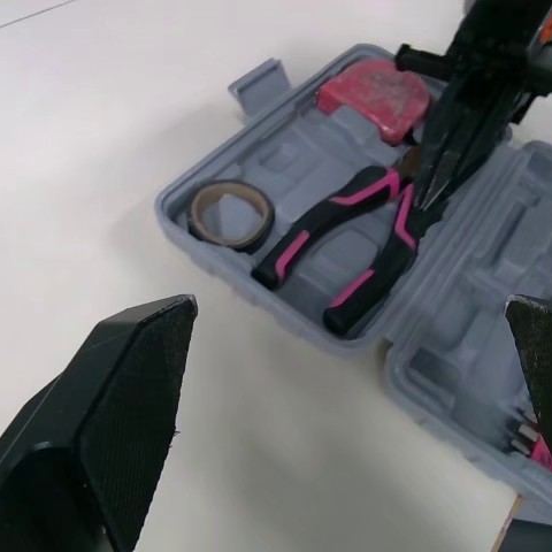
Which side of the frame should the arm head for if it wants to avoid the grey tool case at [536, 209]: right or left?
Answer: left
If the photo were rotated 180 degrees, which side would the grey tool case at [536, 209] end up on, right or left?
Answer: left
